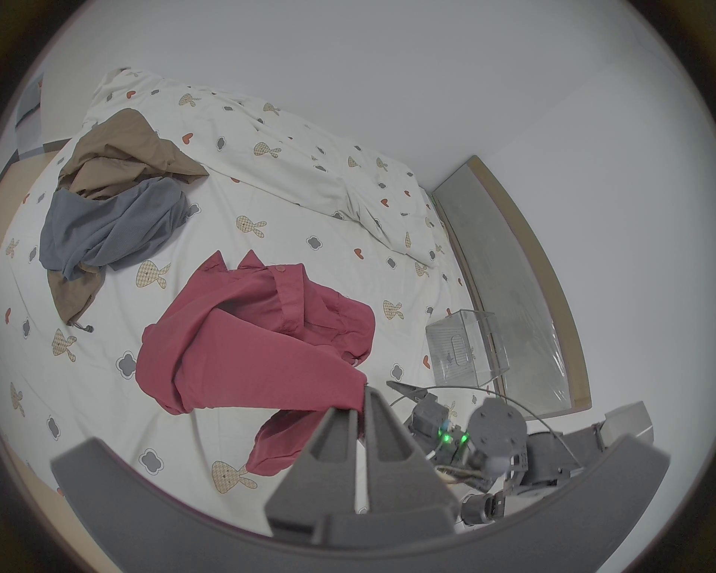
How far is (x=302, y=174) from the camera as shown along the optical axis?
20.82 inches

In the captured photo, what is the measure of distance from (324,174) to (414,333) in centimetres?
57.3

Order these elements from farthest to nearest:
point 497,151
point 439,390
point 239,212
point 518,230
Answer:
point 497,151 → point 518,230 → point 439,390 → point 239,212

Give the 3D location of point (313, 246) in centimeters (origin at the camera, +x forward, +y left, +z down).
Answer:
(52.2, 12.2, -11.4)

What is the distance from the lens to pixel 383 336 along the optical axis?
51.8cm

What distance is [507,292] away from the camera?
2.603 ft

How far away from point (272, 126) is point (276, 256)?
1.901 ft

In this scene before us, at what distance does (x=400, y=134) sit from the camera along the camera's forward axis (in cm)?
86.4

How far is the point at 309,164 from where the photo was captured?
0.53 m

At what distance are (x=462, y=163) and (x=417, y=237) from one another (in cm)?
85.5

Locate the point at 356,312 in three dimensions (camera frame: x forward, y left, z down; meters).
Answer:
(0.412, 0.003, 0.053)

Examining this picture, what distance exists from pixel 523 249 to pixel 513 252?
0.05 meters

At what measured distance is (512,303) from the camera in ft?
2.51

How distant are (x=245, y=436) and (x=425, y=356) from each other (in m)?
0.52

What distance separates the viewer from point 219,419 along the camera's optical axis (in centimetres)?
24.7

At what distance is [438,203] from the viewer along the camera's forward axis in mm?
1228

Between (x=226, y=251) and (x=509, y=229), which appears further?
(x=509, y=229)

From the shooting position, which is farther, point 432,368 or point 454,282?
point 454,282

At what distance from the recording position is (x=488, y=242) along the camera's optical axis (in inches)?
35.43

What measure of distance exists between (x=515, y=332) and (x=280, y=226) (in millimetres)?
1040

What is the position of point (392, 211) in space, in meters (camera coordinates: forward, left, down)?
(0.722, -0.135, -0.297)

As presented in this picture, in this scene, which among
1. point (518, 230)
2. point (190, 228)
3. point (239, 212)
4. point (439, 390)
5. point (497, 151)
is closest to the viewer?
point (190, 228)

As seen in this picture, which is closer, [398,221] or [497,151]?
[398,221]
